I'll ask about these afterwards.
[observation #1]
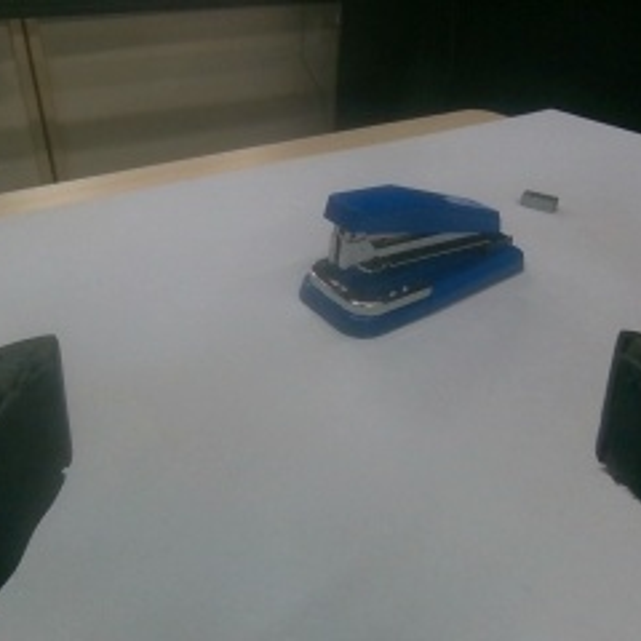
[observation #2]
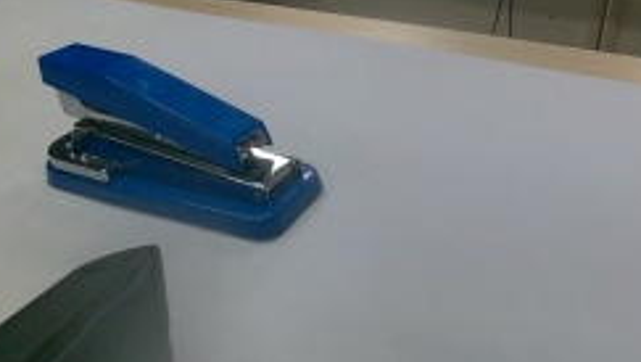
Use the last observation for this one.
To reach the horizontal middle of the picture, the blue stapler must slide right.
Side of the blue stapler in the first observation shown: right.
